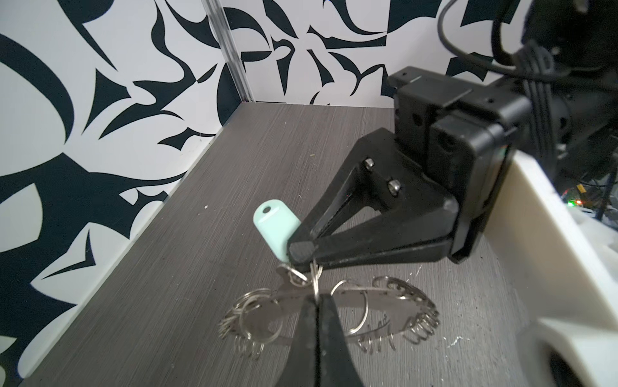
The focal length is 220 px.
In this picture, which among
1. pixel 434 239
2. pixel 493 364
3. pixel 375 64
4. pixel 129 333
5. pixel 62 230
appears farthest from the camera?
pixel 375 64

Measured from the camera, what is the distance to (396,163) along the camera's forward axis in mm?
112

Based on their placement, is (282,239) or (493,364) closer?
(282,239)

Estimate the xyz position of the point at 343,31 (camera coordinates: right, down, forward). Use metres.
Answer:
(0.073, -0.380, 0.573)

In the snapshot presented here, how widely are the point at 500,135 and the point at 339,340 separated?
84mm

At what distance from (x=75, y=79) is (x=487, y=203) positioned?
0.58 metres

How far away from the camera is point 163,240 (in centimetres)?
43.9

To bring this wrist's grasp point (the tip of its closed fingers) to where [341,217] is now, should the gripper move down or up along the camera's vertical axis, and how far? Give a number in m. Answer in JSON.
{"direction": "up", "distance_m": 0.033}

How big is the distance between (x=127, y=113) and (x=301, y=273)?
0.54 m

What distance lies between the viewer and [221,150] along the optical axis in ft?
1.96

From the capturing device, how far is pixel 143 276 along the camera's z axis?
15.65 inches

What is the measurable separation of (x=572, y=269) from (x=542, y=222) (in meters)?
0.02

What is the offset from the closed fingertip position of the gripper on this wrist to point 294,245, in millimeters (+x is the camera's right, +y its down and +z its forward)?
(-11, -22, 18)

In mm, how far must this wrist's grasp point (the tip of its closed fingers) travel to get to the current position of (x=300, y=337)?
26

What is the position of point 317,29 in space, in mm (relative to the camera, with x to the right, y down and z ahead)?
(2, -394, 586)

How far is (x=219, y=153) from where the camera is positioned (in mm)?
588

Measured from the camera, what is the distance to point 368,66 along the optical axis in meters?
0.62

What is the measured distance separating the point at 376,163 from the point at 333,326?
0.08 metres

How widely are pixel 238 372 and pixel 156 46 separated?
616 millimetres

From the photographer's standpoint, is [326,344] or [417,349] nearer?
[326,344]

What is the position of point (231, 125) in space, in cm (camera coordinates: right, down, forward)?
(-26.2, -17.4, 66.9)

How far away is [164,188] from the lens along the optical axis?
53.4 cm

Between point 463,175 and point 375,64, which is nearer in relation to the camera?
point 463,175

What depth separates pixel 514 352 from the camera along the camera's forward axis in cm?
27.3

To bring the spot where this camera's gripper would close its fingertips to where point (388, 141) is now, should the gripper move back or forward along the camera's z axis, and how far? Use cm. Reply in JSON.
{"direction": "forward", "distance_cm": 2.9}

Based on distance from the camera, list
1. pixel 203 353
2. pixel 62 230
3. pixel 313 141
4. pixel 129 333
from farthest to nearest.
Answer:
pixel 313 141 > pixel 62 230 > pixel 129 333 > pixel 203 353

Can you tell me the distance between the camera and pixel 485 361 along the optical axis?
0.893 feet
